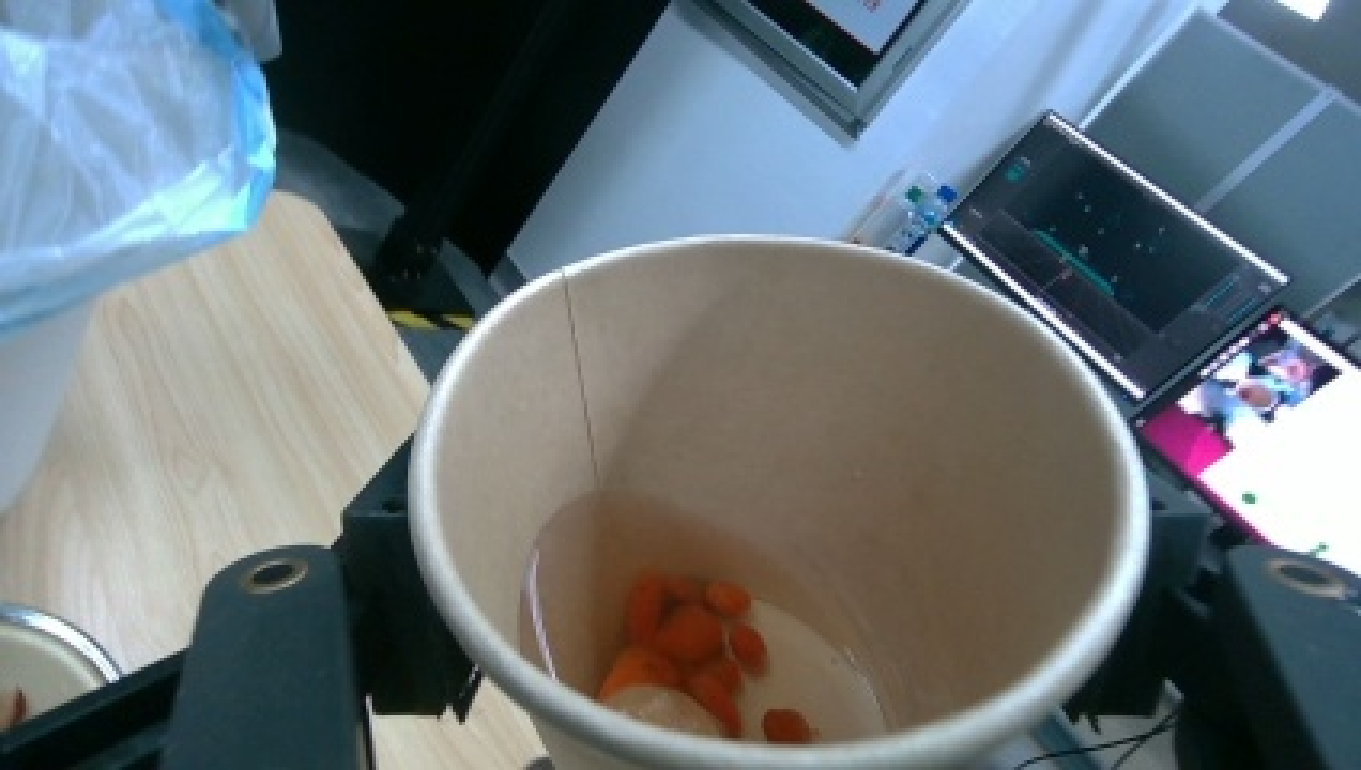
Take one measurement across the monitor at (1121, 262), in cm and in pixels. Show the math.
Actual span ≈ 58.8 cm
Endpoints: (1002, 158), (1212, 342)
Apparent span = √((1212 − 1002)² + (342 − 158)²) = 279 px
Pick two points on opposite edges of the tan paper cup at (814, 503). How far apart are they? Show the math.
Actual span ≈ 6.9 cm
Endpoints: (412, 503), (1144, 503)
Apparent span = 1144 − 412 = 732 px
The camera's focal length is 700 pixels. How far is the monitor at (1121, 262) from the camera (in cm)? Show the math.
Depth = focal length × actual span / apparent span = 700 × 58.8 / 279 = 147.5 cm
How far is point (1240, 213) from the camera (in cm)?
160.2
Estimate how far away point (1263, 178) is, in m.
1.57
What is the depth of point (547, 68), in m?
1.57
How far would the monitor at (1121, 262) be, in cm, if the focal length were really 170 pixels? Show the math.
Depth = focal length × actual span / apparent span = 170 × 58.8 / 279 = 35.8 cm
